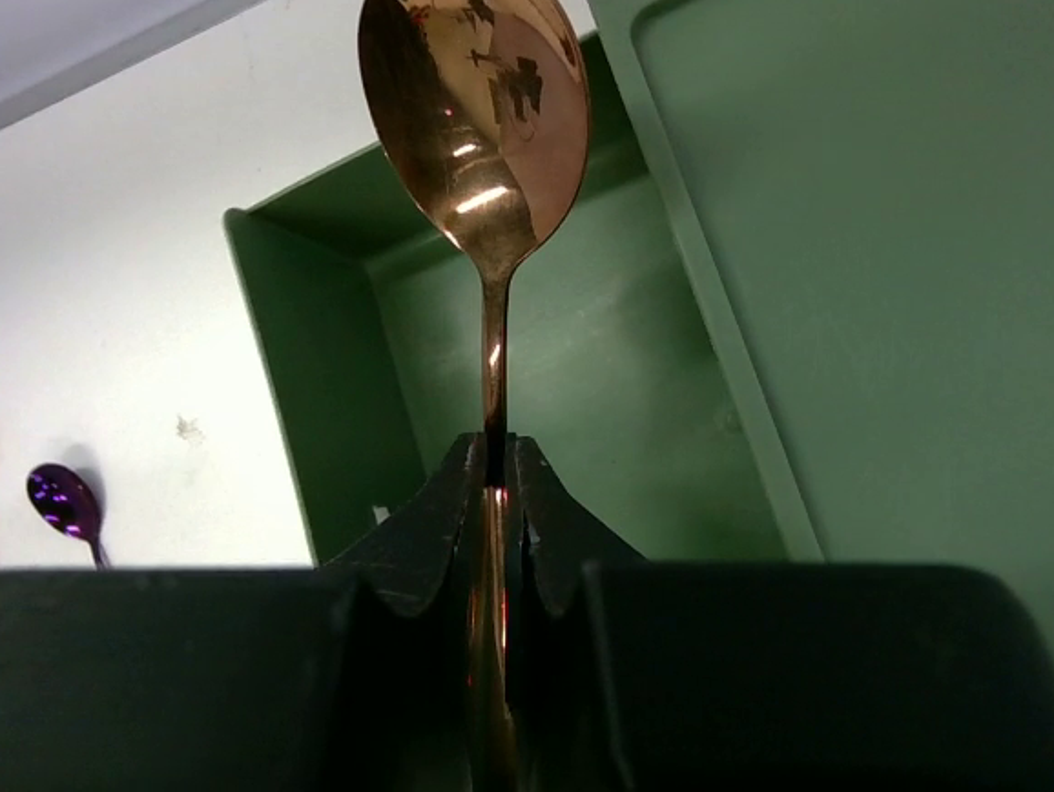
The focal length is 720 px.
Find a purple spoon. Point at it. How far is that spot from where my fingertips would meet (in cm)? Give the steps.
Where the fingertips would meet: pixel (495, 452), depth ≈ 14.9 cm
Purple spoon: pixel (61, 495), depth ≈ 43.7 cm
Forward = object depth - fingertip depth = 43.7 - 14.9 = 28.8 cm
Right of the fingertips ≈ -26.6 cm
Down from the fingertips ≈ 6.8 cm
Distance = sqrt(forward^2 + right^2 + down^2) = sqrt(28.8^2 + (-26.6)^2 + 6.8^2) = 39.8 cm
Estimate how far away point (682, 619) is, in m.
0.032
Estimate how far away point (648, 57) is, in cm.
15.0
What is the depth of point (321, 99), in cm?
43.6
